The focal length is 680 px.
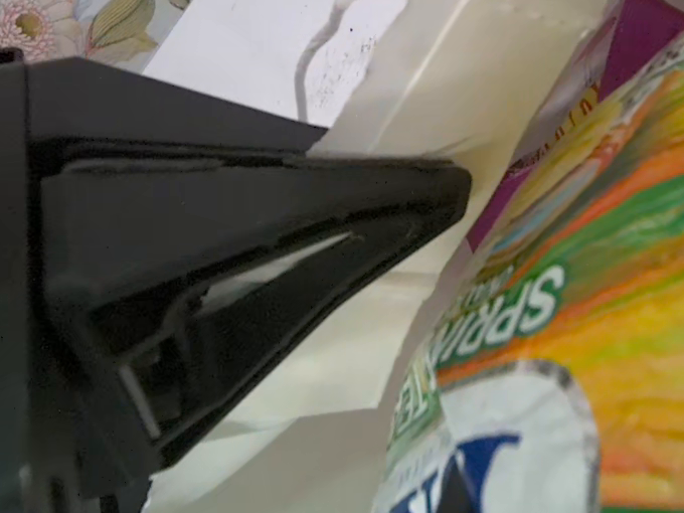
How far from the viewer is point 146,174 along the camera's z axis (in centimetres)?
11.7

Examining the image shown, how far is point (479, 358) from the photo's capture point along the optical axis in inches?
3.59

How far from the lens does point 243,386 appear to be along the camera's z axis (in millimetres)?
152

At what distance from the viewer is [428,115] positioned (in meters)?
0.132

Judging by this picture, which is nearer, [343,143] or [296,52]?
[343,143]

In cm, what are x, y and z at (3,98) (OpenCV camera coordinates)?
(-5.4, -2.6, 12.1)

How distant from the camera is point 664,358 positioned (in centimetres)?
7.4

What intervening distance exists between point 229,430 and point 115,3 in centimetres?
54.2

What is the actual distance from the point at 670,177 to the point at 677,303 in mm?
17

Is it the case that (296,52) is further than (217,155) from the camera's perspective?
Yes

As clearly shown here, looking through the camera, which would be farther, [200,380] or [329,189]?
[200,380]

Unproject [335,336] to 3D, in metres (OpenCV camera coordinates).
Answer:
(0.000, 0.016, 0.169)

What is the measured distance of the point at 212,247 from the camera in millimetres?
113

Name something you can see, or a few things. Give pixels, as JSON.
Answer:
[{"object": "purple pack", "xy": [650, 27]}]

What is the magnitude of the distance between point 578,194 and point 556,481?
38 mm

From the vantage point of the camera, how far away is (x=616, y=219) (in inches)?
3.39

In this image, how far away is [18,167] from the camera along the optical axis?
113mm

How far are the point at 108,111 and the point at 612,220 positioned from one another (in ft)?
0.281
